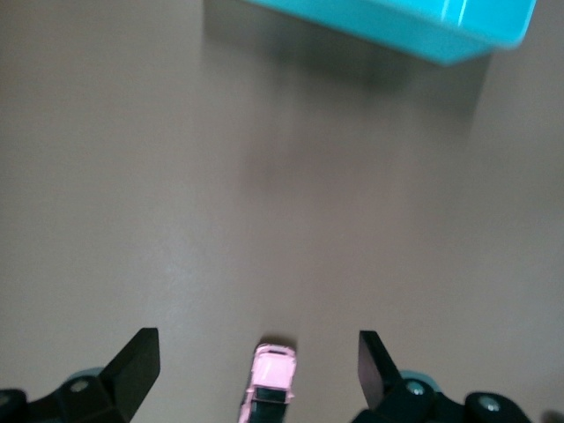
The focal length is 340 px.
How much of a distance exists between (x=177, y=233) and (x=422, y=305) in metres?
0.33

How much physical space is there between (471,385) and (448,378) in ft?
0.12

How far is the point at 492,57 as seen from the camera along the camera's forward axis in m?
0.41

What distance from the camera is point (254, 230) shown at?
409 millimetres

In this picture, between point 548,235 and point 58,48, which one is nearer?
point 58,48

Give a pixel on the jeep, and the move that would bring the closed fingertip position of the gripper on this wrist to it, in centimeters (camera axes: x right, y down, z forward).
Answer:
(270, 380), offset (-0.5, 14.0, 24.0)

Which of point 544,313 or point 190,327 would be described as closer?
point 190,327

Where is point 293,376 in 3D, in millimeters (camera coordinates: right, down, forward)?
(11, 213, 441)

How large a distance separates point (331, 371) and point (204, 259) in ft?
0.73

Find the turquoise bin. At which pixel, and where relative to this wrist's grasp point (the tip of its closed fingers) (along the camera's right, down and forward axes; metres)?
(397, 22), offset (0.122, -0.248, 0.171)

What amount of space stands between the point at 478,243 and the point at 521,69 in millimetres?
222

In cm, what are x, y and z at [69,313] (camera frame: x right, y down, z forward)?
(-25.4, 11.9, 40.0)

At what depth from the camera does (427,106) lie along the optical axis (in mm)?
410

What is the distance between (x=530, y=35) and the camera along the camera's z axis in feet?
1.35

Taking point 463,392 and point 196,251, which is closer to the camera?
point 196,251

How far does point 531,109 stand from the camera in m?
0.42

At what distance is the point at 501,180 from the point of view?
0.43 metres

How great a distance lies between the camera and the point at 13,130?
0.36 m

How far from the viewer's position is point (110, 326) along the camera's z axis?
0.41 metres
